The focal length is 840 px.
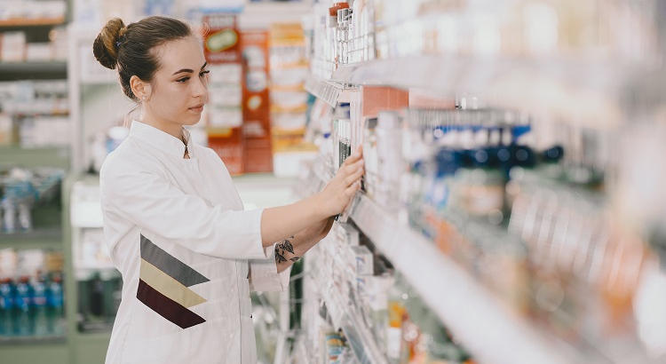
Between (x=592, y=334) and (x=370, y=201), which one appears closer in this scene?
(x=592, y=334)

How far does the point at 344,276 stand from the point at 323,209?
0.60 meters

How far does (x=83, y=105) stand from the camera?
5.27 m

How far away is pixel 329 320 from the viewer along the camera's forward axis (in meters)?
2.77

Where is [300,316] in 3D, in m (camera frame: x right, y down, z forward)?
(-0.14, 0.59, 3.67)

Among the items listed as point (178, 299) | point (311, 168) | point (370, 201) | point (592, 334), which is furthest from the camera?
point (311, 168)

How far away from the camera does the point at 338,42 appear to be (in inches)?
97.0

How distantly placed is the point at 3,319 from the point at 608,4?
5285 mm

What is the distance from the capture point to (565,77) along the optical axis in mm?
791

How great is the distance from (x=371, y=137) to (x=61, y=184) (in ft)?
14.2

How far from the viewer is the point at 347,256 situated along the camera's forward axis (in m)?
2.37

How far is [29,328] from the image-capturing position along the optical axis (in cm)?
539

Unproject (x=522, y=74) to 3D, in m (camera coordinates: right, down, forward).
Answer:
(0.19, -0.11, 0.86)

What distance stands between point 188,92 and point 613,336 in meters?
1.64

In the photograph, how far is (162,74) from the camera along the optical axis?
7.51 ft

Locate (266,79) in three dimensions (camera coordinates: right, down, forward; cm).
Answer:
(-41, -63, 520)

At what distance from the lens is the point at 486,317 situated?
3.27ft

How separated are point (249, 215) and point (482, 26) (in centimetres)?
106

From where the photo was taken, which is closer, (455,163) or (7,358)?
(455,163)

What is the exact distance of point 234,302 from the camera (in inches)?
94.6

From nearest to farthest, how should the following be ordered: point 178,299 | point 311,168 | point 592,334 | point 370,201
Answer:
point 592,334, point 370,201, point 178,299, point 311,168

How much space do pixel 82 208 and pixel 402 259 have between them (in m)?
3.97

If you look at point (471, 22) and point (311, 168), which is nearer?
point (471, 22)
